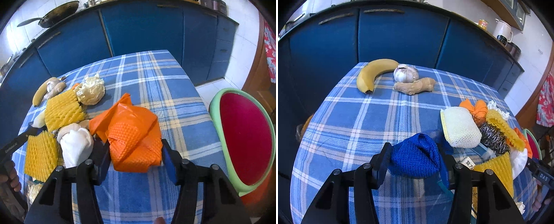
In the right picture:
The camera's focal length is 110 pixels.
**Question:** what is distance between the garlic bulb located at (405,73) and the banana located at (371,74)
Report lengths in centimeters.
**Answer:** 7.1 cm.

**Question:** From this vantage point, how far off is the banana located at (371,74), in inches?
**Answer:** 7.5 in.

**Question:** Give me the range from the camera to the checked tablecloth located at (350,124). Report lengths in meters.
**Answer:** 0.138 m.

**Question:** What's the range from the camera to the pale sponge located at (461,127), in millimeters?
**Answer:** 120 mm.

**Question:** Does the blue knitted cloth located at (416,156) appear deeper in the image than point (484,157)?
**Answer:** No.

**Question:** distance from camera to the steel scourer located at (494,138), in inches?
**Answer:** 5.0 in.

